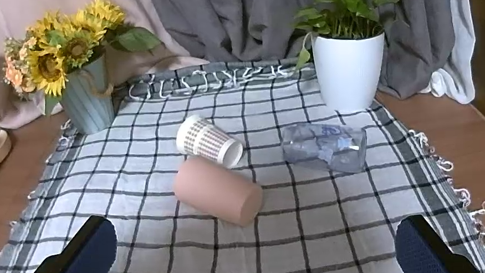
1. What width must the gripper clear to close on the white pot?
4.7in
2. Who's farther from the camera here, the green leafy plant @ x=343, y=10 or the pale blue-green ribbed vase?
the pale blue-green ribbed vase
